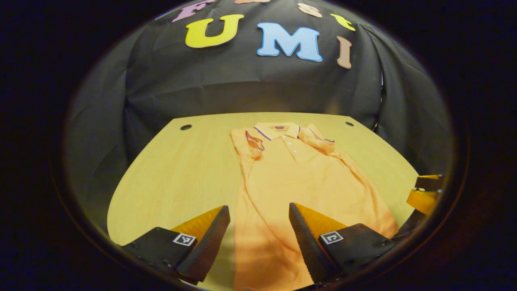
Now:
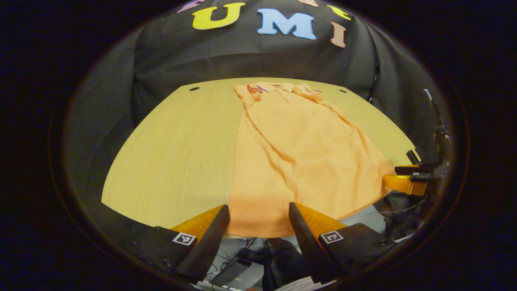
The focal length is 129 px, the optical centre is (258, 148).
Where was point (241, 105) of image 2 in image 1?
[238, 166]
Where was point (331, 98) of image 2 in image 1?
[338, 136]
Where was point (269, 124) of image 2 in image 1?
[273, 202]
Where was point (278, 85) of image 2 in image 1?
[281, 126]
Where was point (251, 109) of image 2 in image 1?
[250, 177]
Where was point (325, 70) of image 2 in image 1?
[330, 100]
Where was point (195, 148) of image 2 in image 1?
hidden
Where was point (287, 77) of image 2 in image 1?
[290, 110]
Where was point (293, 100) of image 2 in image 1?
[300, 154]
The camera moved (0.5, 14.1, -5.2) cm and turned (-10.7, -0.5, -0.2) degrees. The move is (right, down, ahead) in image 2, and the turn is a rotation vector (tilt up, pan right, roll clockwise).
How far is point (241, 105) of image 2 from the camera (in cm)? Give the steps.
Match in image 1: (238, 166)
Lens distortion: too large to triangulate
Estimated depth ≈ 38.8 cm
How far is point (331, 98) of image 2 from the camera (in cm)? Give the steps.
Match in image 1: (338, 136)
Lens distortion: too large to triangulate
Estimated depth ≈ 49.0 cm
